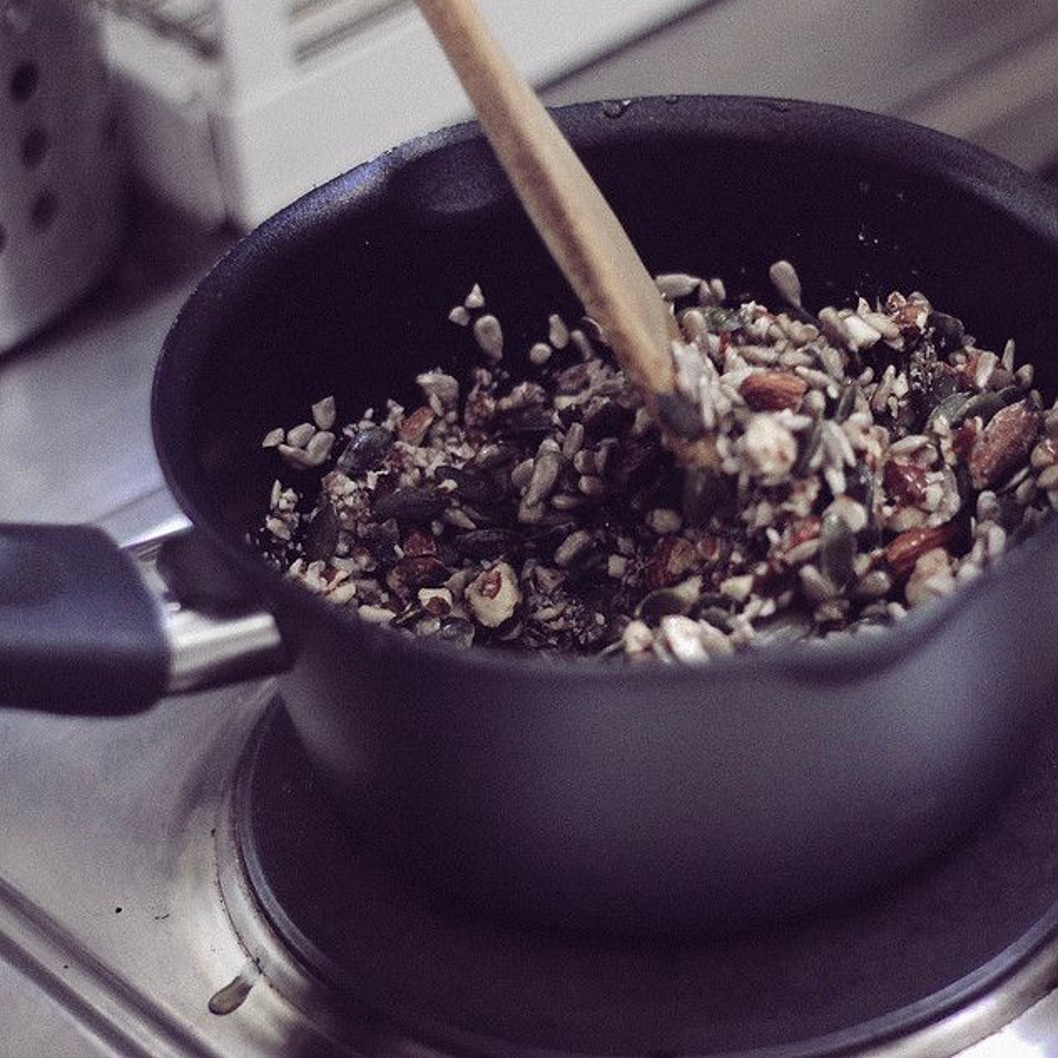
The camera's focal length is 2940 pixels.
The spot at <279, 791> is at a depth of 0.54 meters.
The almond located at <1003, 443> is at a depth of 0.53 meters.
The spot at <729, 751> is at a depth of 0.45 meters.
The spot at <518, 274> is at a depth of 0.57 meters.
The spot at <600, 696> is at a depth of 0.44 meters.
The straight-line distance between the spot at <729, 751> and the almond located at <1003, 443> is 0.10 meters.
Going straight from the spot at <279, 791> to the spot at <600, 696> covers 0.11 meters.
